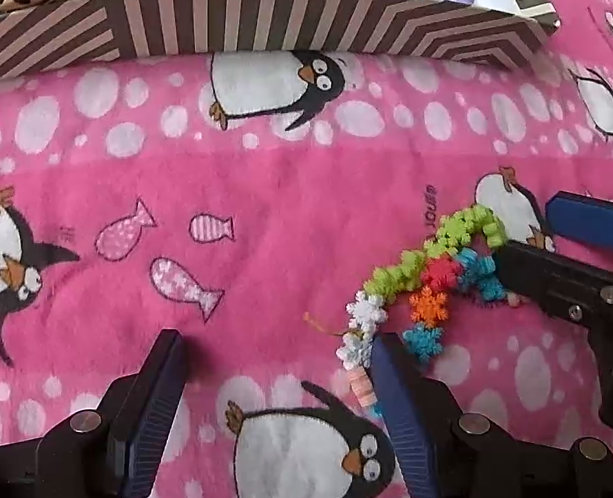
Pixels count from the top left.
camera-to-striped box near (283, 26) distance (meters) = 0.136
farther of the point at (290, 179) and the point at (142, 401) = point at (290, 179)
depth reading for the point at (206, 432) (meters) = 0.113
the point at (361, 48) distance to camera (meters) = 0.155
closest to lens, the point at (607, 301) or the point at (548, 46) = point at (607, 301)
